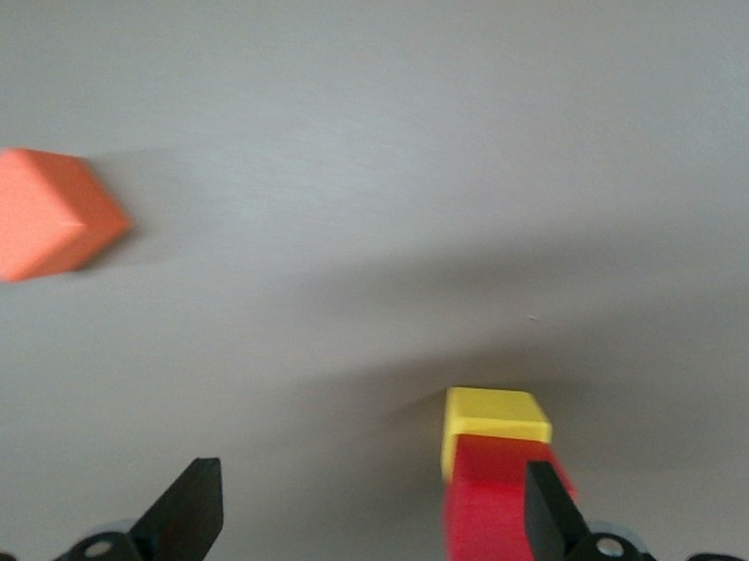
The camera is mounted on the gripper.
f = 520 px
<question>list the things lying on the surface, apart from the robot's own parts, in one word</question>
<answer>blocks</answer>
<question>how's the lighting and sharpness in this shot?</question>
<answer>it's a bit dim and slightly soft, with blurry shadows on the surface.</answer>
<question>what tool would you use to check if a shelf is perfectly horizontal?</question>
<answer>a spirit level</answer>
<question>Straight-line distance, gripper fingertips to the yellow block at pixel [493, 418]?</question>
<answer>5.0 inches</answer>
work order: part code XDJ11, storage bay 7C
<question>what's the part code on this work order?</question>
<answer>XDJ11</answer>
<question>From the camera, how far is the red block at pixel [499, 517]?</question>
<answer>8.7 inches</answer>
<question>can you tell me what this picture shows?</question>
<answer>a black two-fingered gripper is over a plain grey surface, with a red block and a yellow block by its right finger and an orange block off to the left.</answer>
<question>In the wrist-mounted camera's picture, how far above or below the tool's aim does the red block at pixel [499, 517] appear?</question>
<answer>Down 1.8 inches</answer>
